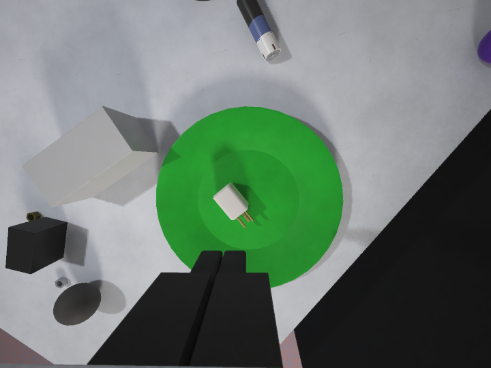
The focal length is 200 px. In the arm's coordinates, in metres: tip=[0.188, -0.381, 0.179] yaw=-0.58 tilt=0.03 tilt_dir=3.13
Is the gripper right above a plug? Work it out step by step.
Plug: pixel (232, 203)
Spot straight below the gripper: (238, 212)
Error right in the image ≈ -0.006 m
Error up in the image ≈ 0.011 m
Image right, in the arm's axes = (cos(yaw), sin(yaw)) = (cos(-0.58), sin(-0.58)) = (0.836, -0.548)
Image up, in the arm's axes = (-sin(yaw), cos(yaw)) = (0.548, 0.836)
Move = error right × image right + error up × image up = -0.006 × (0.836, -0.548) + 0.011 × (0.548, 0.836) = (0.001, 0.012) m
Target = tip + move = (0.188, -0.381) + (0.001, 0.012) = (0.189, -0.369) m
Distance to move = √(0.001² + 0.012²) = 0.012 m
Lined up (within 0.02 m)? 0.012 < 0.02, so yes
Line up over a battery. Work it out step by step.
Battery: pixel (259, 28)
Spot straight below the gripper: (238, 212)
Error right in the image ≈ 0.026 m
Error up in the image ≈ 0.205 m
Image right, in the arm's axes = (cos(yaw), sin(yaw)) = (cos(-0.58), sin(-0.58)) = (0.836, -0.548)
Image up, in the arm's axes = (-sin(yaw), cos(yaw)) = (0.548, 0.836)
Move = error right × image right + error up × image up = 0.026 × (0.836, -0.548) + 0.205 × (0.548, 0.836) = (0.134, 0.157) m
Target = tip + move = (0.188, -0.381) + (0.134, 0.157) = (0.322, -0.224) m
Distance to move = √(0.134² + 0.157²) = 0.206 m
Lined up already (within 0.02 m)? 0.206 ≥ 0.02, so no
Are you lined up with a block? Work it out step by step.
Block: pixel (35, 244)
Spot straight below the gripper: (238, 212)
Error right in the image ≈ -0.246 m
Error up in the image ≈ -0.038 m
Image right, in the arm's axes = (cos(yaw), sin(yaw)) = (cos(-0.58), sin(-0.58)) = (0.836, -0.548)
Image up, in the arm's axes = (-sin(yaw), cos(yaw)) = (0.548, 0.836)
Move = error right × image right + error up × image up = -0.246 × (0.836, -0.548) + (-0.038) × (0.548, 0.836) = (-0.226, 0.103) m
Target = tip + move = (0.188, -0.381) + (-0.226, 0.103) = (-0.038, -0.278) m
Distance to move = √((-0.226)² + 0.103²) = 0.248 m
Lined up (within 0.02 m)? 0.248 ≥ 0.02, so no
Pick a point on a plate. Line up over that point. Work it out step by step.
Plate: pixel (268, 180)
Spot straight below the gripper: (238, 212)
Error right in the image ≈ 0.037 m
Error up in the image ≈ 0.035 m
Image right, in the arm's axes = (cos(yaw), sin(yaw)) = (cos(-0.58), sin(-0.58)) = (0.836, -0.548)
Image up, in the arm's axes = (-sin(yaw), cos(yaw)) = (0.548, 0.836)
Move = error right × image right + error up × image up = 0.037 × (0.836, -0.548) + 0.035 × (0.548, 0.836) = (0.050, 0.009) m
Target = tip + move = (0.188, -0.381) + (0.050, 0.009) = (0.238, -0.372) m
Distance to move = √(0.050² + 0.009²) = 0.051 m
Lined up already (within 0.02 m)? 0.051 ≥ 0.02, so no
